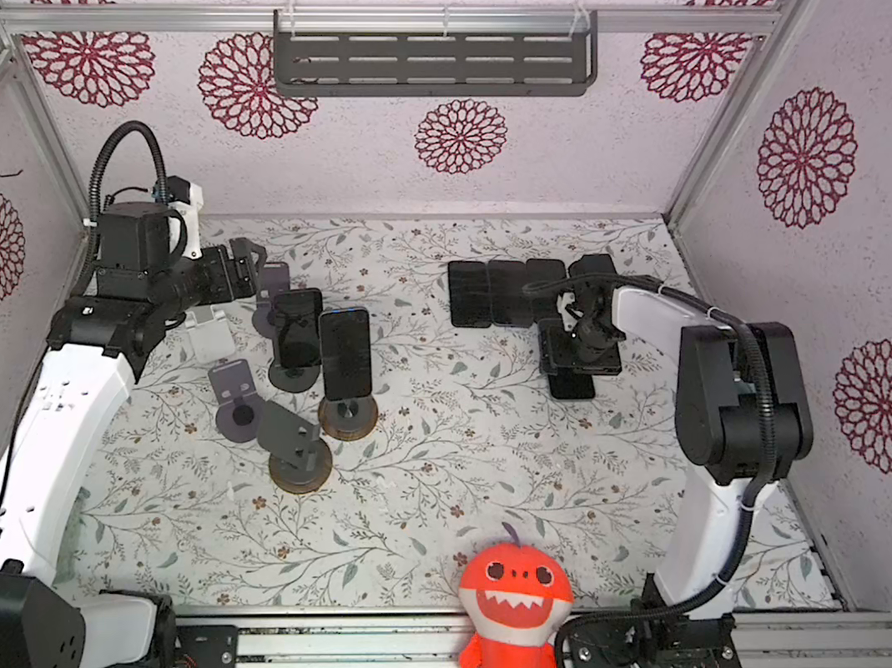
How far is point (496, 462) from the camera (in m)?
0.921
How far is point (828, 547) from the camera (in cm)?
88.8
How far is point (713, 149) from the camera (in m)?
1.131
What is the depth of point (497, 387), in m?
1.006
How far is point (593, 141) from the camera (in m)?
1.160
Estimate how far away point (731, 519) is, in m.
0.585
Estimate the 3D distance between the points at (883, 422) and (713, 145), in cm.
53.3
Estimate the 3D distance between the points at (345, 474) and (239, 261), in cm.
39.3
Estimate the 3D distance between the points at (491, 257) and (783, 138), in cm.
49.8
